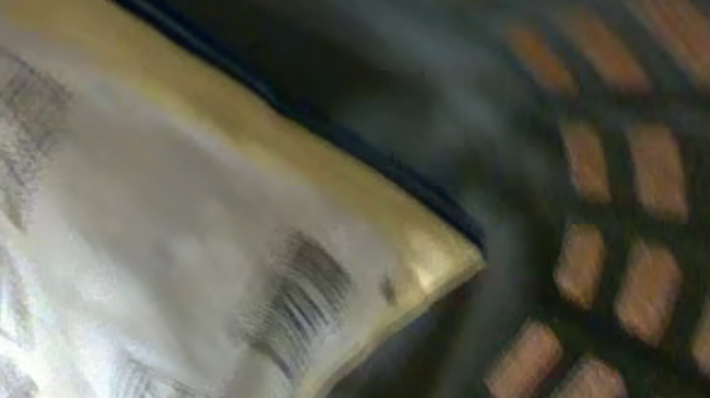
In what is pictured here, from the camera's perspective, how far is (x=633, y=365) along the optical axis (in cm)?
16.6

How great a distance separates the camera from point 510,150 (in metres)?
0.20

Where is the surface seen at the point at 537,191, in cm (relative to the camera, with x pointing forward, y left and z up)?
(19.9, -4.4, 0.1)

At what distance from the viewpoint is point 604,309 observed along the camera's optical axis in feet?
0.59

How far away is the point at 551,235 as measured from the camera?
0.650ft

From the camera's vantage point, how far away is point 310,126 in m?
0.19

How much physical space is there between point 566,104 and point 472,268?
1.92 inches

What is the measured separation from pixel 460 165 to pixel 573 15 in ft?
0.20

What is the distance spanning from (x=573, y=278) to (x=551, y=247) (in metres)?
0.01

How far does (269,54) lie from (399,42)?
0.103 feet

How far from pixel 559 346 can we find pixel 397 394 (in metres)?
0.05

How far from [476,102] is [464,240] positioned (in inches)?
1.35

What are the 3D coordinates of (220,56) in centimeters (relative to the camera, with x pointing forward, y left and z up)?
(18.6, 3.2, 3.3)

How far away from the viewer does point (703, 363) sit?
152 millimetres

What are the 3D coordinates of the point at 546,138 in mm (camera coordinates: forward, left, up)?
(193, -45, 14)

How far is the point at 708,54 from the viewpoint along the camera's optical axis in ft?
0.43

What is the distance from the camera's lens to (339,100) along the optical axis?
0.20 m

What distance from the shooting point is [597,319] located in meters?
0.18
